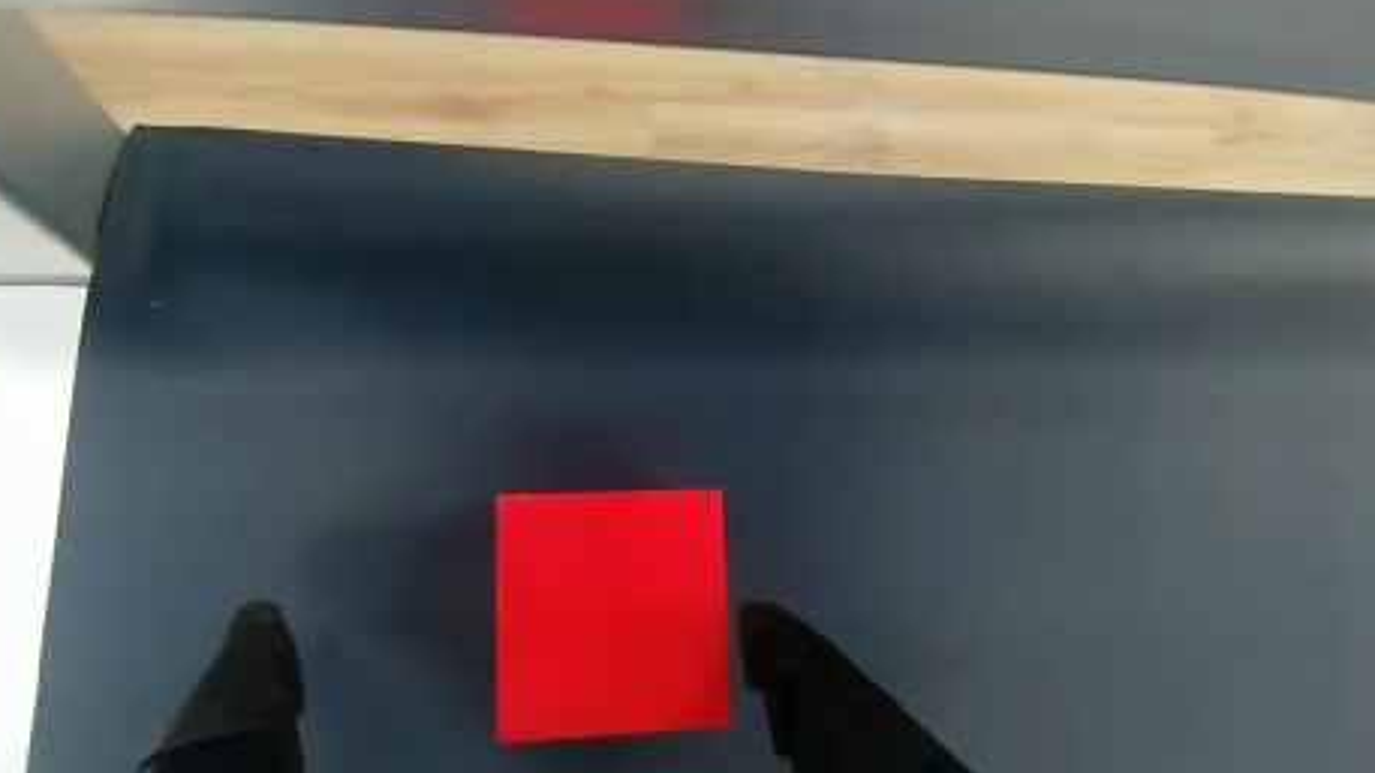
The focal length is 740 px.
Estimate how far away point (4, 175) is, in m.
0.099
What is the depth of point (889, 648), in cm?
12.9
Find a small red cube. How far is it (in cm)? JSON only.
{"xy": [609, 575], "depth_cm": 9.5}
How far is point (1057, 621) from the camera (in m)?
0.134
